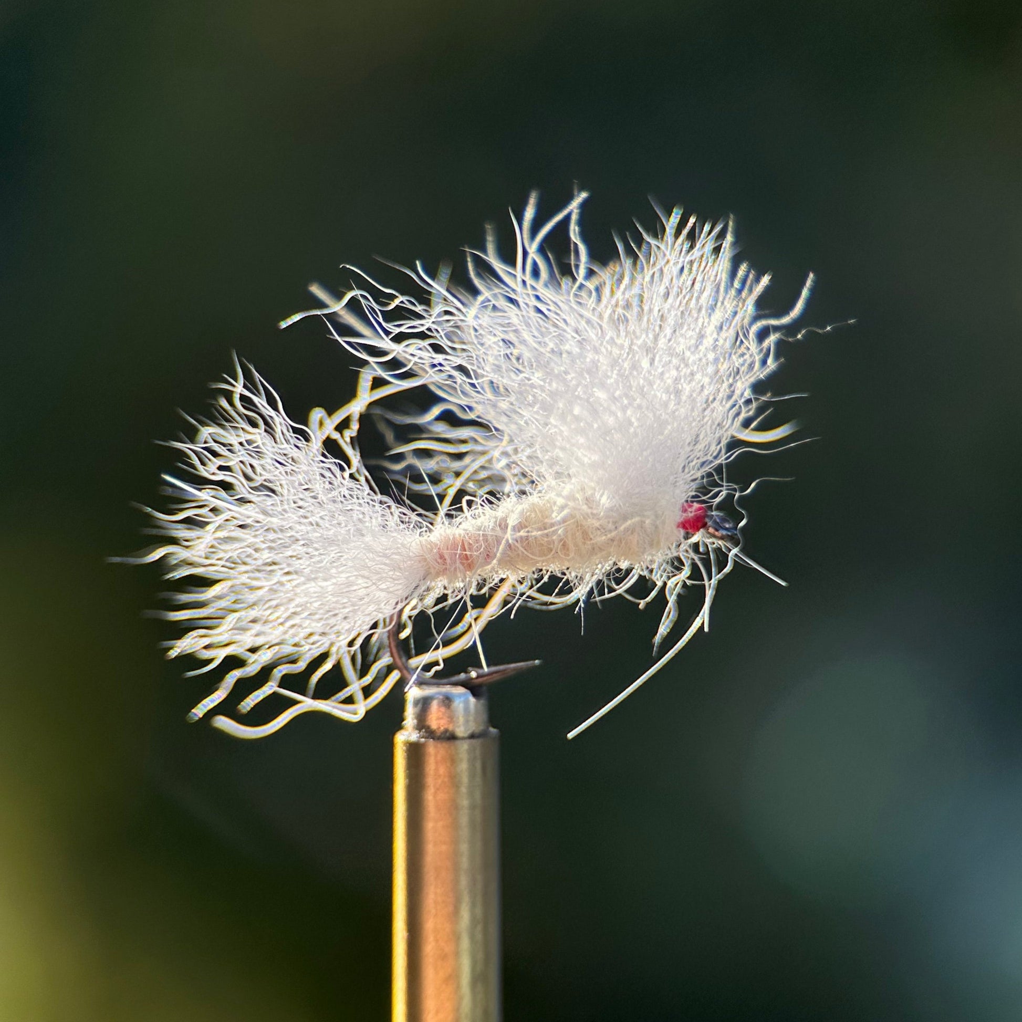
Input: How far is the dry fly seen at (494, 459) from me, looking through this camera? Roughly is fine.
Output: 3 cm
